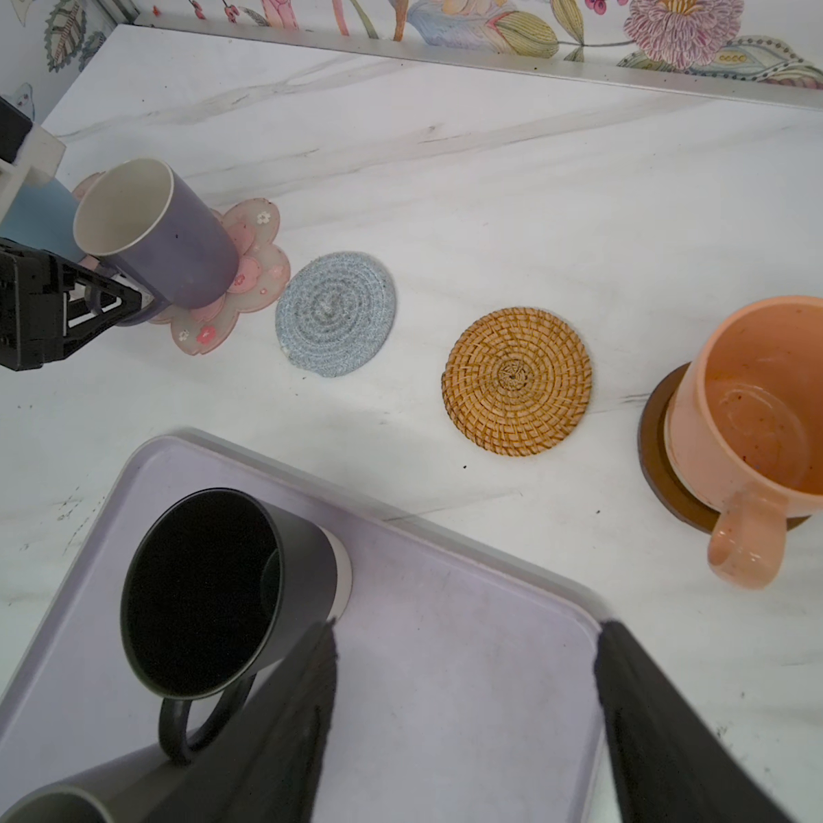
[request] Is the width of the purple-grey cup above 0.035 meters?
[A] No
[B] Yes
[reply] [B]
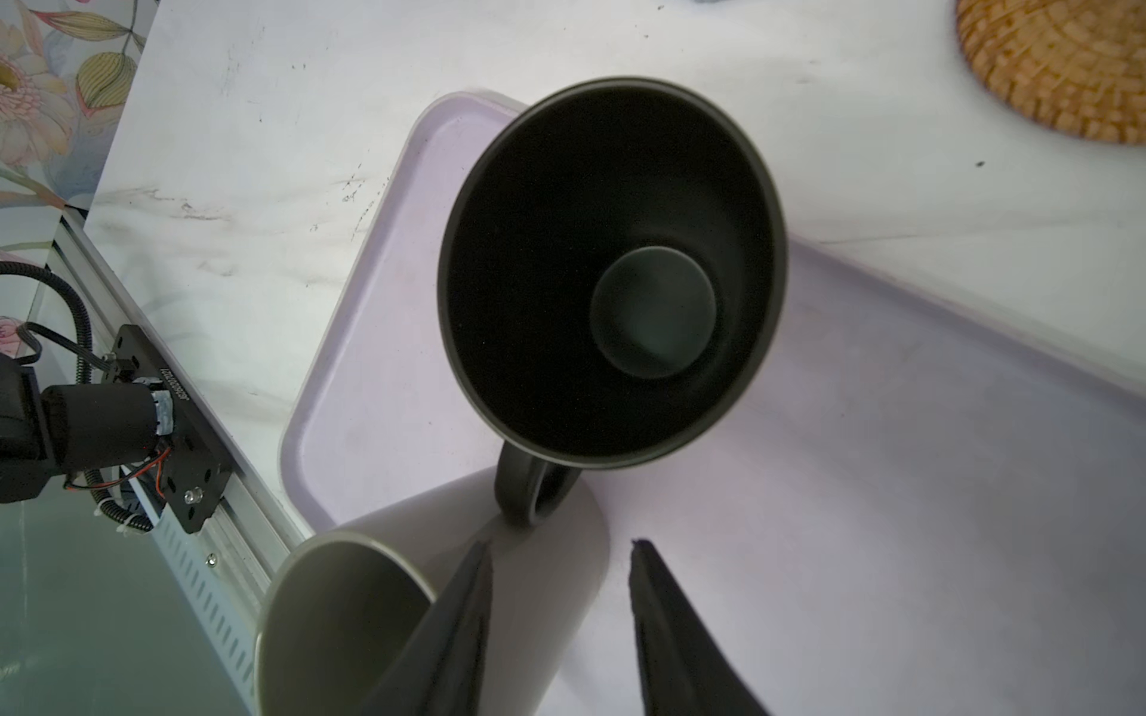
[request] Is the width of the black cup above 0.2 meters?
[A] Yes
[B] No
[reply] [B]
